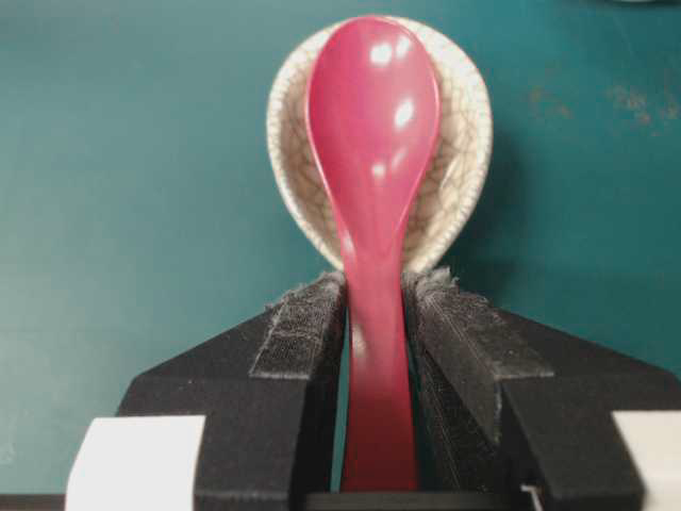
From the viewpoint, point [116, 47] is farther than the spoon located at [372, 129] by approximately 4.3cm.
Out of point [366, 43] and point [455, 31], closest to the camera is point [366, 43].
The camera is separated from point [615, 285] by 19.0cm.
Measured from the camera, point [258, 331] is 11.4cm away.
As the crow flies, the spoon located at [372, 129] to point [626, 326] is 8.7cm.
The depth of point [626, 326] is 18.4cm.
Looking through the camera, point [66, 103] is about 22.4cm away.
